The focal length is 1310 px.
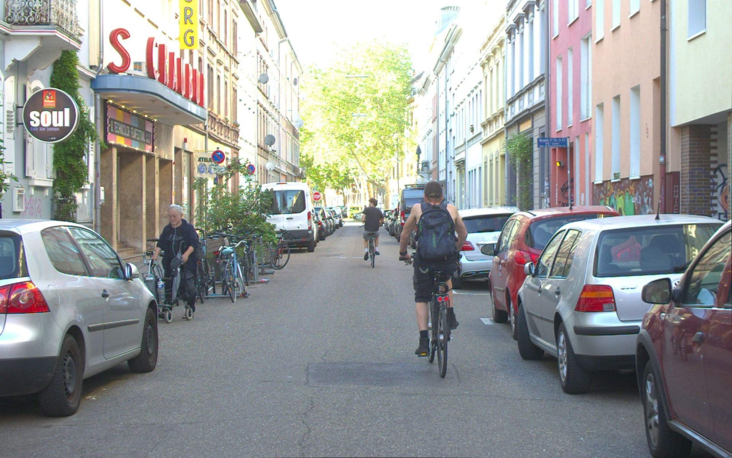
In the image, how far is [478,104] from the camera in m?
70.4

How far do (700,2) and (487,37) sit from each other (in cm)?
4429

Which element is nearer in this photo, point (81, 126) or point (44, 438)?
point (44, 438)

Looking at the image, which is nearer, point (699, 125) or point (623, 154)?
point (699, 125)

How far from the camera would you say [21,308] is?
927cm

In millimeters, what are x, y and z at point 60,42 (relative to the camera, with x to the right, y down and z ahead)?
(-5468, -3250, 23577)

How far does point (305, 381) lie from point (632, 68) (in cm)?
1774

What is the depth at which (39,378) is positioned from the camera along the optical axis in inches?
364

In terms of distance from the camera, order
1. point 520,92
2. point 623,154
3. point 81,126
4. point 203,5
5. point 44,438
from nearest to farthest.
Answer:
point 44,438 < point 81,126 < point 623,154 < point 203,5 < point 520,92

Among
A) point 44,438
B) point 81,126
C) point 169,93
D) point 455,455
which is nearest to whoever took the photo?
point 455,455

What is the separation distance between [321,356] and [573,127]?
82.8 feet

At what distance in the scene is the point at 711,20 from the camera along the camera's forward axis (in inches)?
855

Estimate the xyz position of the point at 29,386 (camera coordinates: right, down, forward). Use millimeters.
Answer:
(-2344, 1133, 9177)

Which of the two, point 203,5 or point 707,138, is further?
point 203,5

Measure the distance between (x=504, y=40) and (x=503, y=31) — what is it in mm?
1283

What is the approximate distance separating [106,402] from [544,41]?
3540cm

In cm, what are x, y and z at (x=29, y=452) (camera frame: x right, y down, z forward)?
(-217, 148, 851)

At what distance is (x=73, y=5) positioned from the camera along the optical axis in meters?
23.4

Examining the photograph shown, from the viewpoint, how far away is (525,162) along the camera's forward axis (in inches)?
1744

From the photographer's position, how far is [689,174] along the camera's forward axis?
22944mm

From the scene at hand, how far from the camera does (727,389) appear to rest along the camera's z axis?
631cm

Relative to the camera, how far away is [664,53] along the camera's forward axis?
24372 millimetres

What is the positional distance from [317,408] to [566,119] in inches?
1141
